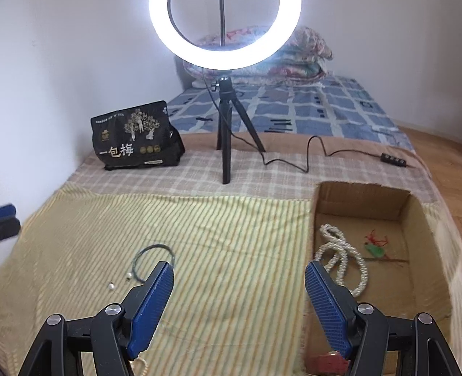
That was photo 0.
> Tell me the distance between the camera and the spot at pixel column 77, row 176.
That's 21.5 inches.
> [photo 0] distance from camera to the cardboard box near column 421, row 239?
The camera is 8.6 inches from the cardboard box near column 421, row 239.
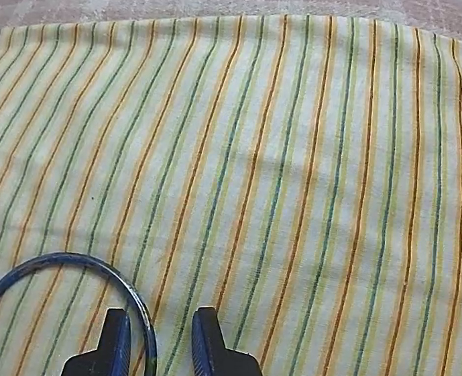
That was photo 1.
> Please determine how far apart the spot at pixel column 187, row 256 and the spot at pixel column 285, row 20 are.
4.1 inches
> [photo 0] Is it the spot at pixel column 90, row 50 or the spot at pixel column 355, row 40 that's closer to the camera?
Looks like the spot at pixel column 90, row 50.
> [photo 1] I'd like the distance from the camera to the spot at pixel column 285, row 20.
Roughly 6.4 inches from the viewpoint.
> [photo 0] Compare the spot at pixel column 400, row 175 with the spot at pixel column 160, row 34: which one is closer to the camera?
The spot at pixel column 160, row 34 is closest.
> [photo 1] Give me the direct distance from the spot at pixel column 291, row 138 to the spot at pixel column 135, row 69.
I get 2.8 inches.
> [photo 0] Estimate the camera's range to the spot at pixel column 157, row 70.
36.0 inches.
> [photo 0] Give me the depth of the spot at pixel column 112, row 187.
18.6 inches.
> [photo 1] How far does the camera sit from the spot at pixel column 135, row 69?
It's roughly 6.4 inches from the lens.
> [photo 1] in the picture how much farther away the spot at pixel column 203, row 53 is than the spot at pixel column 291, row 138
The spot at pixel column 203, row 53 is 0.8 inches farther back.
